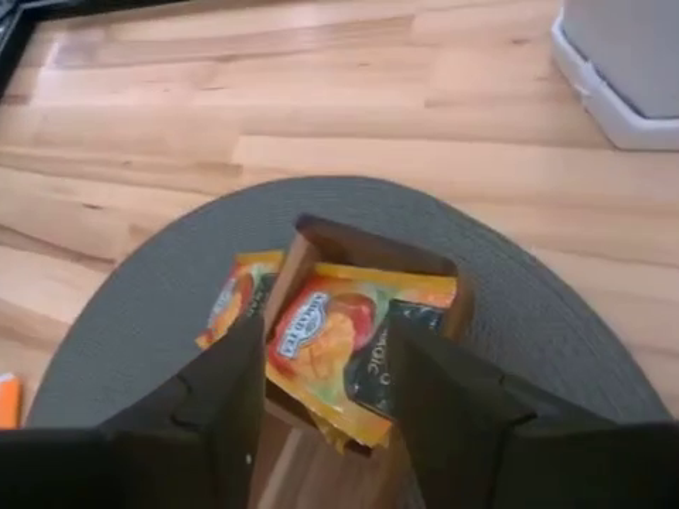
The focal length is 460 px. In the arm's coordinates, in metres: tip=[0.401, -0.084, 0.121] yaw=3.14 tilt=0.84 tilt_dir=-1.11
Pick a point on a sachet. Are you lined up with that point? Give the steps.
Sachet: at (344, 352)
Going straight down, the gripper lands at: (431, 385)
Gap right in the picture ≈ -0.022 m
Gap up in the picture ≈ 0.009 m
Picture right, in the arm's axes = (cos(yaw), sin(yaw)) = (cos(3.14), sin(3.14)) = (-1.000, 0.002)
Picture up, in the arm's axes = (-sin(yaw), cos(yaw)) = (-0.002, -1.000)
Move = gap right · picture right + gap up · picture up = -0.022 · (-1.000, 0.002) + 0.009 · (-0.002, -1.000) = (0.022, -0.009) m
New position = tip + move = (0.401, -0.084) + (0.022, -0.009) = (0.423, -0.093) m
Distance to move = √(0.022² + (-0.009)²) = 0.024 m
Lined up (within 0.02 m)? 0.024 ≥ 0.02, so no
